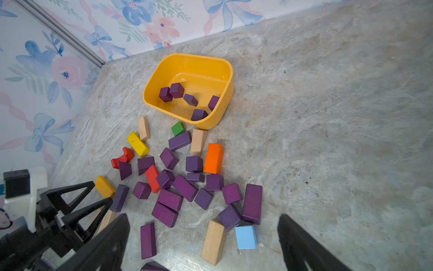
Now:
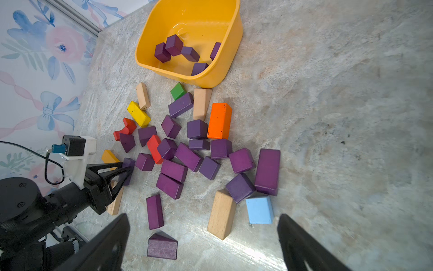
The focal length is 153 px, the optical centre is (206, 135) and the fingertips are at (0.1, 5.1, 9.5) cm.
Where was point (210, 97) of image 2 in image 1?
[205, 136]
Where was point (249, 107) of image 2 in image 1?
[238, 149]
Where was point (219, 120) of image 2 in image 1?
[214, 158]
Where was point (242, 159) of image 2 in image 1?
[232, 192]
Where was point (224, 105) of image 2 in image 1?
[219, 146]
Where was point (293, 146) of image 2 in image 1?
[272, 183]
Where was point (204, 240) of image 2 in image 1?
[196, 267]
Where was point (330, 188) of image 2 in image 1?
[299, 219]
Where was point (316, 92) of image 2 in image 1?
[287, 143]
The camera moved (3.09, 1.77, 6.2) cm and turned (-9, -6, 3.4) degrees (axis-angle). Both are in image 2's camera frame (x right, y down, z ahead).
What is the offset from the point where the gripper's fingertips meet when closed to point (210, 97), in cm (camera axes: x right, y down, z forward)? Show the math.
Match in image 1: (205, 136)
Lens distortion: small, but non-square pixels can throw off triangulation
Depth by eye ≈ 33.1 cm
Right of the camera ≈ 0.7 cm
Down from the camera ≈ -7.7 cm
From the fingertips = (right, down, depth) − fingertips = (0.7, -7.7, 33.1) − (0.1, 5.1, 9.5) = (0.6, -12.8, 23.6) cm
If I closed now, would that point be between the fingertips? no
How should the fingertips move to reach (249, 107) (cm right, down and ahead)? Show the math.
Match in image 1: (238, 149)
Lens distortion: small, but non-square pixels can throw off triangulation
Depth by eye ≈ 29.0 cm
Right of the camera ≈ 8.1 cm
Down from the camera ≈ -4.9 cm
From the fingertips = (right, down, depth) − fingertips = (8.1, -4.9, 29.0) − (0.1, 5.1, 9.5) = (8.0, -10.0, 19.5) cm
If I closed now, would that point be between the fingertips? no
